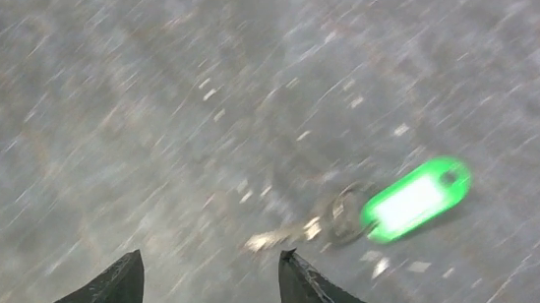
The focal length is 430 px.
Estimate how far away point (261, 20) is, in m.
0.235
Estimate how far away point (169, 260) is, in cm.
21.3
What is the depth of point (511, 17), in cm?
21.6
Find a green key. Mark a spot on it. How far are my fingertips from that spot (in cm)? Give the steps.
Where the fingertips would meet: pixel (210, 260), depth ≈ 15.0 cm
Green key: pixel (430, 191), depth ≈ 18.1 cm
Forward = object depth - fingertip depth = 18.1 - 15.0 = 3.1 cm
Right of the fingertips ≈ 9.4 cm
Down from the fingertips ≈ -2.6 cm
Distance = √(forward² + right² + down²) = √(3.1² + 9.4² + (-2.6)²) = 10.2 cm
